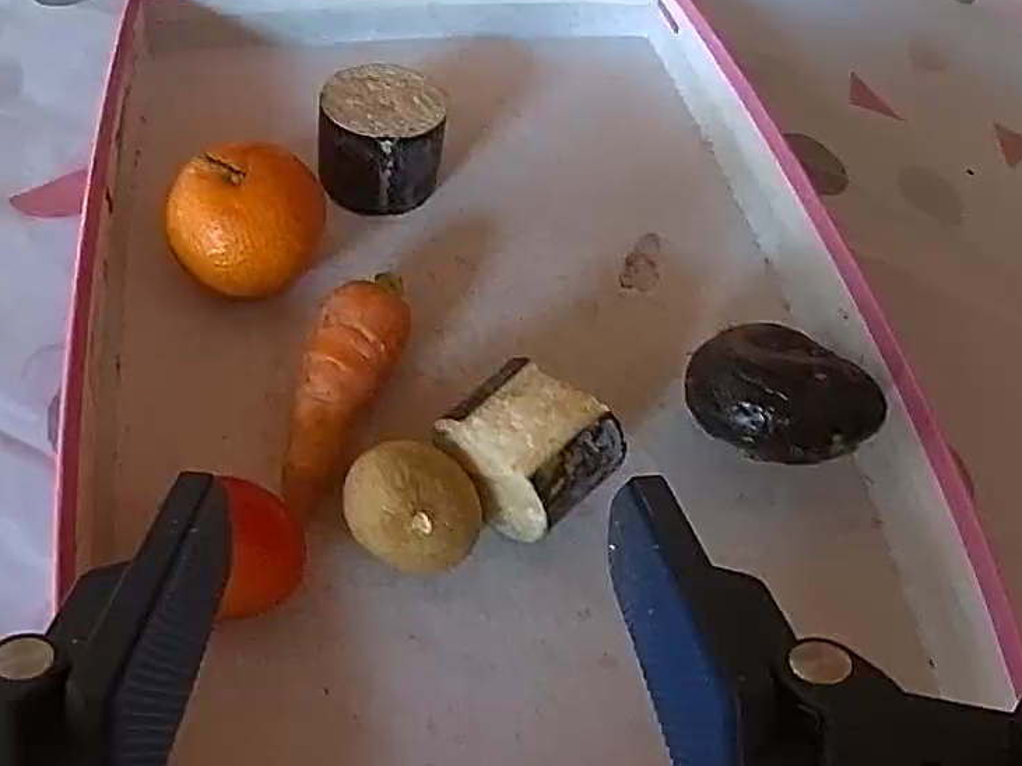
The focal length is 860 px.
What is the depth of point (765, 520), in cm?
18.8
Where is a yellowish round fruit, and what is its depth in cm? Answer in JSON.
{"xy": [411, 506], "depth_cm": 16.3}
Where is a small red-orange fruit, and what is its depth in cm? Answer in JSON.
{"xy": [264, 544], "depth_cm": 15.6}
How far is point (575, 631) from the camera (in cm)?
17.0
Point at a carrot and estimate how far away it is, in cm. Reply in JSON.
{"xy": [344, 383], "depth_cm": 18.7}
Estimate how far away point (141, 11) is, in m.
0.265
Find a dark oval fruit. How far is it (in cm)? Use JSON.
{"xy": [785, 394], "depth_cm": 17.3}
